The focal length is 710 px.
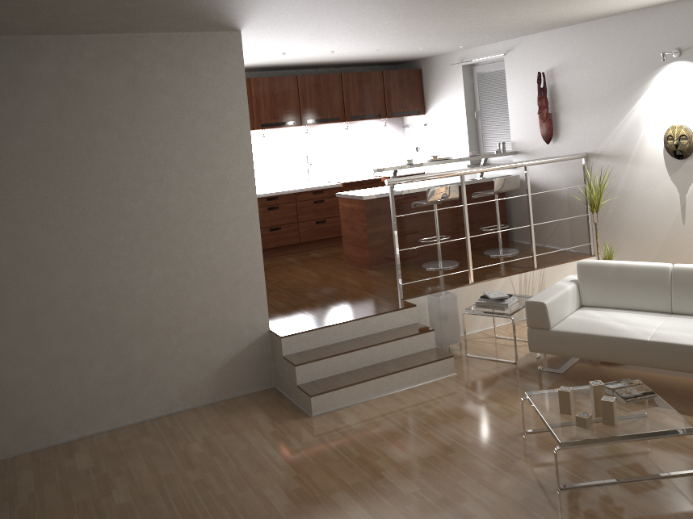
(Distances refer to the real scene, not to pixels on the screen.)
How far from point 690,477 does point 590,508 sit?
62 cm

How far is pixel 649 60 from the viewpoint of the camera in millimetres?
6081

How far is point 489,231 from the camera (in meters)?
8.16

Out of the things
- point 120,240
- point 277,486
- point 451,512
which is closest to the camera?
point 451,512

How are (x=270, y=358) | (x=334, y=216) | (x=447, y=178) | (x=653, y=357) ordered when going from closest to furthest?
1. (x=653, y=357)
2. (x=270, y=358)
3. (x=447, y=178)
4. (x=334, y=216)

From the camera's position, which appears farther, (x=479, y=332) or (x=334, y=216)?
(x=334, y=216)

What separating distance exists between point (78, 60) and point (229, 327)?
2.26 meters

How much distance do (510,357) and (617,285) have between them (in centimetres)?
104

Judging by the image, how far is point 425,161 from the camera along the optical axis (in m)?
7.60

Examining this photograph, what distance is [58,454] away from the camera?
5021 mm

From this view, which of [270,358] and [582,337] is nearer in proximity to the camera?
[582,337]

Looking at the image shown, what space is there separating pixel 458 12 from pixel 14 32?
3.17 meters

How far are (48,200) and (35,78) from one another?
0.84m

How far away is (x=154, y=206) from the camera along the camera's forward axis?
523cm

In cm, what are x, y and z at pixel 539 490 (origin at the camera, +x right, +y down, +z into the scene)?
(102, 120, 392)

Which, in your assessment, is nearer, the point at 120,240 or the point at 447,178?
the point at 120,240

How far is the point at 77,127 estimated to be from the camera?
16.2ft

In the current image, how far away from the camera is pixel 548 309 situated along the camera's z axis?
527cm

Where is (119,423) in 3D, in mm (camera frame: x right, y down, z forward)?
(-1614, 1143, 5349)

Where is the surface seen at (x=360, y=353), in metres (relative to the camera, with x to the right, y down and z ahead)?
(0.11, 0.70, 5.56)

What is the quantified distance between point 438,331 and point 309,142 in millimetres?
4239

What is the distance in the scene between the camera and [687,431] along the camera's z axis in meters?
3.86

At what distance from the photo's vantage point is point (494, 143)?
28.0 feet
